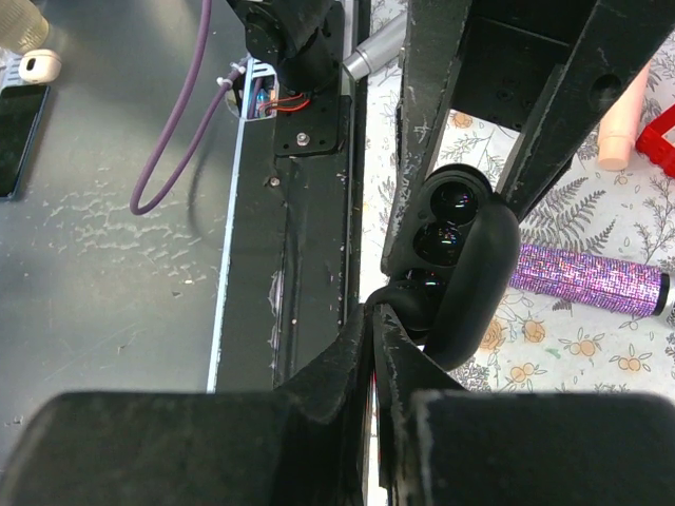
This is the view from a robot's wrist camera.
the point at [309, 24] compared to the point at [449, 30], nearer - the point at [449, 30]
the point at [612, 252] vs the point at [69, 114] nearer - the point at [612, 252]
Euclidean distance the point at [650, 308] to the point at [375, 261] - 230 mm
the point at [375, 261] camera range - 435 mm
camera depth of the point at [506, 320] - 384 mm
lens-to-point at [650, 308] distance - 322 mm
